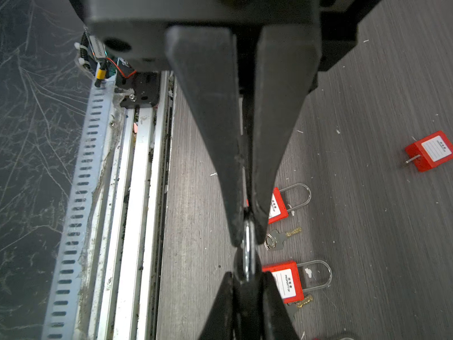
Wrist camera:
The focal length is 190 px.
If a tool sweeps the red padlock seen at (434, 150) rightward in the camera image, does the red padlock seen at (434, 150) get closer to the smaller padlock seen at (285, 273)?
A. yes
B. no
B
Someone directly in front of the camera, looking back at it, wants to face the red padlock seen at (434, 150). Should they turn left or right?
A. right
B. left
B
